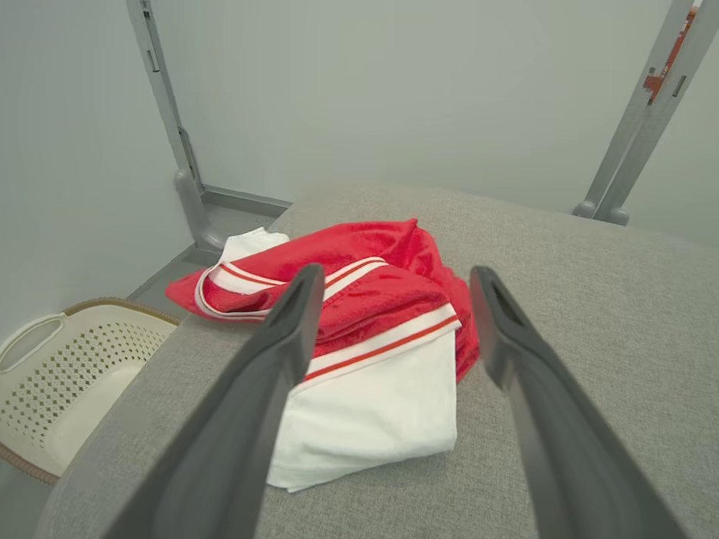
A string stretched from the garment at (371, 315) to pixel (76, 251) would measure 57.4 cm.
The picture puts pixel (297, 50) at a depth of 72.5 cm.
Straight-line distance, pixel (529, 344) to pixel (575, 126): 73.3 cm.
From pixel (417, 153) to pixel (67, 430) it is 80.4 cm.
